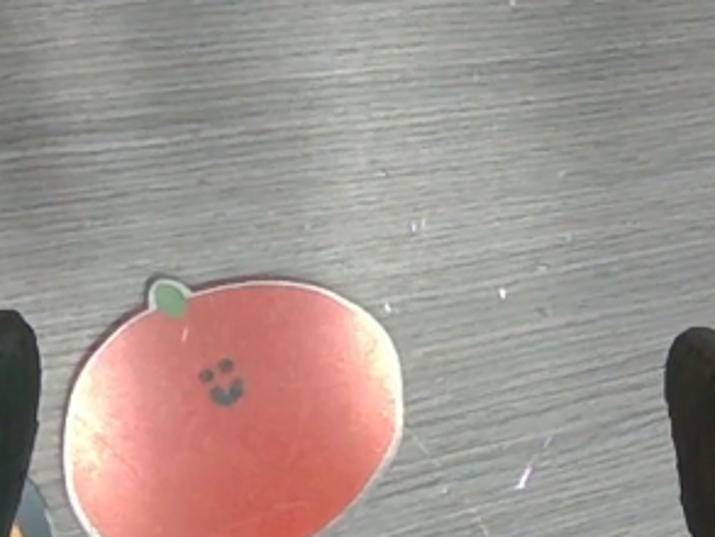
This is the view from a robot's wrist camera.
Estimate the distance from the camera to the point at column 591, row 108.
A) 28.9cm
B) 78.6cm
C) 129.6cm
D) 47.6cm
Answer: A
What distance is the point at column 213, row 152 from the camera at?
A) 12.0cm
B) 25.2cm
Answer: B
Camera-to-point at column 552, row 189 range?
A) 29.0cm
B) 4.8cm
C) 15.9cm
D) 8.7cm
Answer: A
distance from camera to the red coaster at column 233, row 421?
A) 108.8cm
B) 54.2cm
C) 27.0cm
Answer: C
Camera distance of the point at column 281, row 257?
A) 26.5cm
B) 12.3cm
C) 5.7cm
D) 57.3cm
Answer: A
